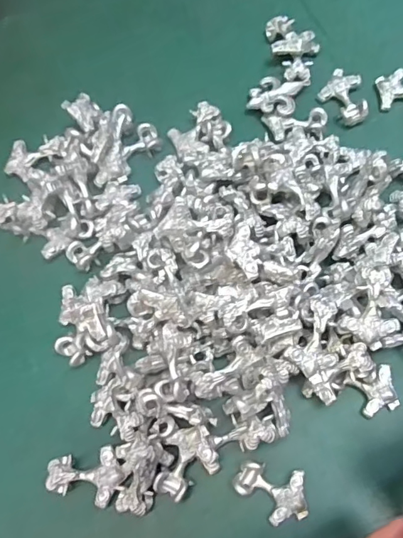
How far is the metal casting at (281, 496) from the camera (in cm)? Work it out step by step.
Opposite edges: (233, 484), (304, 484)
Real size ≈ 3.9 cm
Size in pixels = 304 - 233 = 71 px
Focal length ≈ 490 px
Distance from the camera = focal length × real size / size in pixels = 490 × 3.9 / 71 = 26.9 cm
